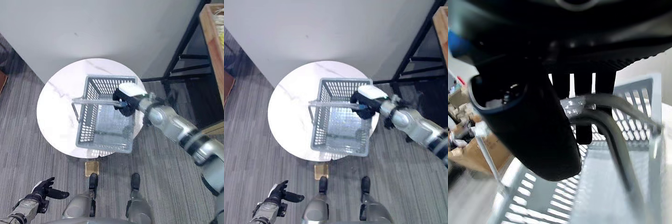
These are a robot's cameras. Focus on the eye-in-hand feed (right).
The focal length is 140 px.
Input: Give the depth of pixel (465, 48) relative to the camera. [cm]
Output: 5.2 cm
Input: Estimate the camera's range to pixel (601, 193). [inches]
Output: 14.4 in
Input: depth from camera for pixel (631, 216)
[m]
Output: 0.302 m
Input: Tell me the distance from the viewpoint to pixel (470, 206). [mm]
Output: 1374 mm
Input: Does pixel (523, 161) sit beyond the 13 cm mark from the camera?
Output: nope
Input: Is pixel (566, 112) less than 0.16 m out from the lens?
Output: yep
